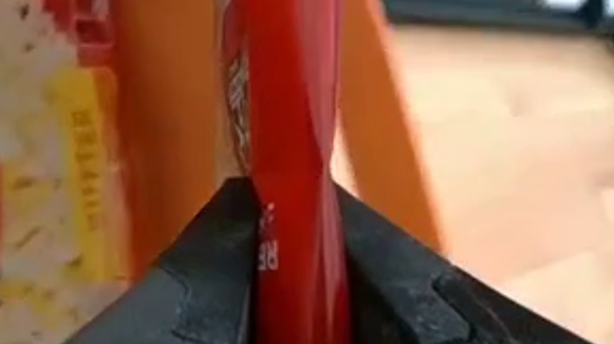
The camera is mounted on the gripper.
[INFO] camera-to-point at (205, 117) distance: 20.6 centimeters.
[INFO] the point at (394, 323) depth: 6.8 centimeters.
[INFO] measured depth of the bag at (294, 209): 8.2 centimeters.
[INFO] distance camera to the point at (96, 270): 17.5 centimeters.
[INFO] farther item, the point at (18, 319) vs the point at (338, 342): The point at (18, 319).
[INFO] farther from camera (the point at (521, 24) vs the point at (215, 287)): The point at (521, 24).
